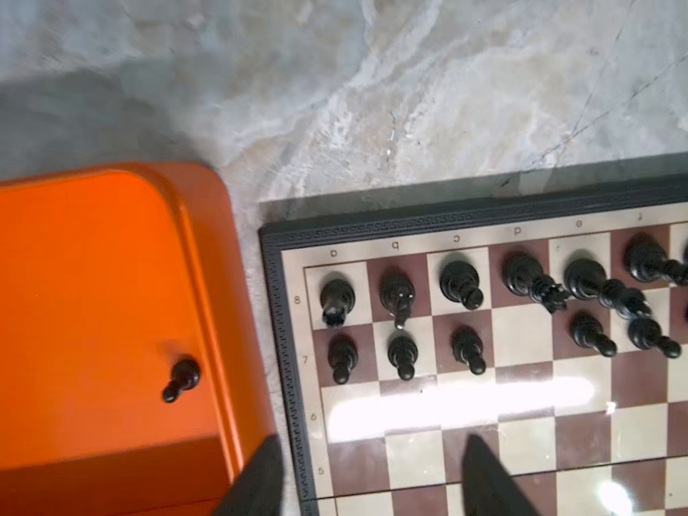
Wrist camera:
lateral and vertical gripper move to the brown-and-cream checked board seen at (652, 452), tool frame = Right 16cm and down 11cm
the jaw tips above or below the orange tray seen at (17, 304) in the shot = Below
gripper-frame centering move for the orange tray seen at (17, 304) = Left 19cm and down 4cm
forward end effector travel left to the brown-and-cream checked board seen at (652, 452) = 8cm
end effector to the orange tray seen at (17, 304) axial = 11cm
